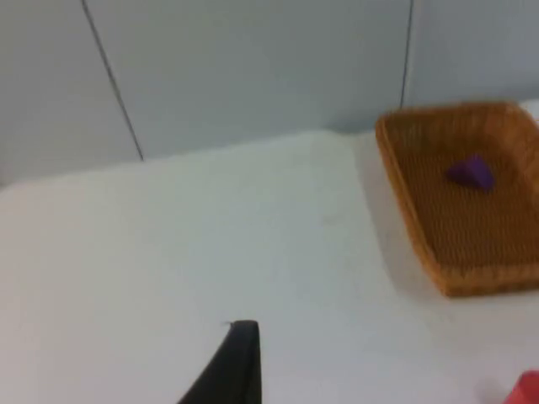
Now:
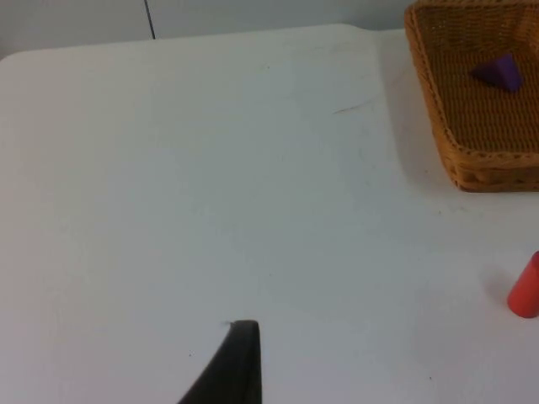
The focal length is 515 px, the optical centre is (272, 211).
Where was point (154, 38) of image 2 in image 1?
[141, 158]
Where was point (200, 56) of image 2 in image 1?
[187, 176]
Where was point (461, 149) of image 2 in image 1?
[441, 268]
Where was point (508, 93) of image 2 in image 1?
[481, 195]
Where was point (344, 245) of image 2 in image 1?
[339, 374]
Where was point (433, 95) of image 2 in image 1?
[410, 210]
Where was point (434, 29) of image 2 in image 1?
[405, 134]
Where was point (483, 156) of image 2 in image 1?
[463, 274]
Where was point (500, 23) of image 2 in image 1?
[467, 125]
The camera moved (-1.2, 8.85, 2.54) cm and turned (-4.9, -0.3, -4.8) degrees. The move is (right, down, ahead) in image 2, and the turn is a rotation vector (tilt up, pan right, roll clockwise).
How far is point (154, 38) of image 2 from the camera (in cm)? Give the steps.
Match in image 1: (141, 158)
Lens distortion: small
Corrected for the turn = (141, 158) rotated by (4.9, 0.3, 4.8) degrees = (149, 102)
Disparity in y = 102 − 38 = 64 px
Pixels from centre = 102 − 211 = -109 px
Depth = (focal length × move down − pixels from centre × move ahead) ÷ disparity = (515 × 8.85 − (-109) × 2.54) ÷ 64 = (4557.75 − (-276.86)) ÷ 64 = 4834.61 ÷ 64 = 75.5 cm
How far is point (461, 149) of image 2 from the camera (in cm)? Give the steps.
Match in image 1: (441, 268)
Lens distortion: small
Corrected for the turn = (441, 268) rotated by (4.9, 0.3, 4.8) degrees = (439, 238)
Disparity in y = 238 − 149 = 89 px
Pixels from centre = 238 − 211 = 27 px
Depth = (focal length × move down − pixels from centre × move ahead) ÷ disparity = (515 × 8.85 − 27 × 2.54) ÷ 89 = (4557.75 − 68.58) ÷ 89 = 4489.17 ÷ 89 = 50.4 cm
